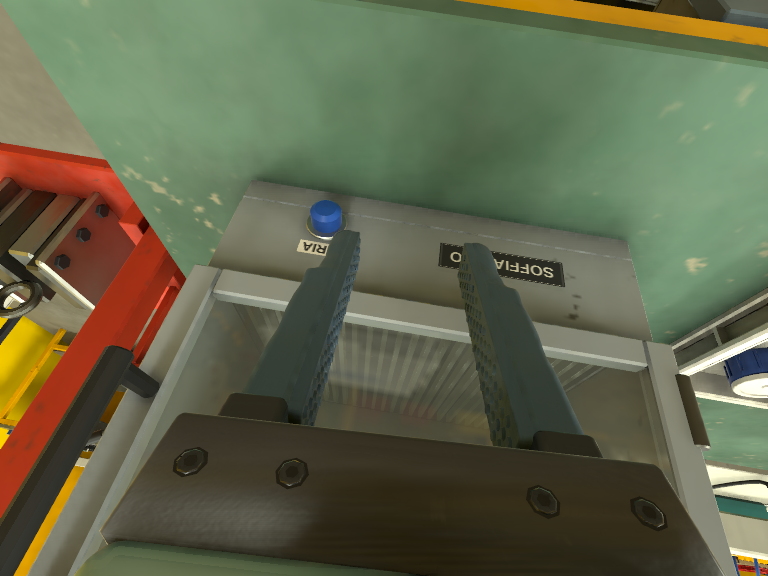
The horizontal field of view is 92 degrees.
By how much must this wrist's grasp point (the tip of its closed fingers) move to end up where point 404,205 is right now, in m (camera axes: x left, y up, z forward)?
(-0.005, 0.050, 0.127)

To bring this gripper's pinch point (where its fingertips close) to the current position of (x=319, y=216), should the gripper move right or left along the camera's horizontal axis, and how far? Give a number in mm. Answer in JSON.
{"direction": "left", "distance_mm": 56}

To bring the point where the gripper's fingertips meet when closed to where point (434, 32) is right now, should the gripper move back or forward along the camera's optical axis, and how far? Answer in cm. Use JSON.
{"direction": "forward", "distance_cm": 2.6}

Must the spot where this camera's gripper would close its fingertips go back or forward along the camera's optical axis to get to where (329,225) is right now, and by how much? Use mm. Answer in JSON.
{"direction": "forward", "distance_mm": 96}

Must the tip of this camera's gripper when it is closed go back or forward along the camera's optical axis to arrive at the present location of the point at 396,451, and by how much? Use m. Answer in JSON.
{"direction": "back", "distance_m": 0.108}

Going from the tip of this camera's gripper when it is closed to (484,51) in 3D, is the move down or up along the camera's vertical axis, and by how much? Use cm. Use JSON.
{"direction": "up", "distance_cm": 10.9}

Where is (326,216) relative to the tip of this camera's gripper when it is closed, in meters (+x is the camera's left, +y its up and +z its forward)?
(0.051, 0.034, 0.092)

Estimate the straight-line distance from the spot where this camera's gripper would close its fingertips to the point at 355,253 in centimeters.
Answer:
2.8

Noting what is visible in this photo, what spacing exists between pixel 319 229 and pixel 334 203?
2.1 centimetres

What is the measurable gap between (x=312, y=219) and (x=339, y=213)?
0.020m

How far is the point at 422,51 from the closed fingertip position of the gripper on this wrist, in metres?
0.117

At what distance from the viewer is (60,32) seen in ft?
0.733

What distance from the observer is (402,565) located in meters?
0.046

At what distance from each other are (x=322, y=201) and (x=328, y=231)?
21 mm

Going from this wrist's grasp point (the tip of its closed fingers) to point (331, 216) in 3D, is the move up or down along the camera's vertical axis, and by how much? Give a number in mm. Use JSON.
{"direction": "up", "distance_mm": 34}

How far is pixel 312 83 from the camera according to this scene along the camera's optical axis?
8.87 inches

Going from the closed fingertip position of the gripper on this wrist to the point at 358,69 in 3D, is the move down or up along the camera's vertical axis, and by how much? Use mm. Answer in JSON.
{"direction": "up", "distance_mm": 110}

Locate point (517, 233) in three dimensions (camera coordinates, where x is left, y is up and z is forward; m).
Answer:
(-0.102, 0.042, 0.287)

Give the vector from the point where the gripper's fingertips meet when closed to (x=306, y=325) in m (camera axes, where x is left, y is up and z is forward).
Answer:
(0.033, -0.025, -0.065)

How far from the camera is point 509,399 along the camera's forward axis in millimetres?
86
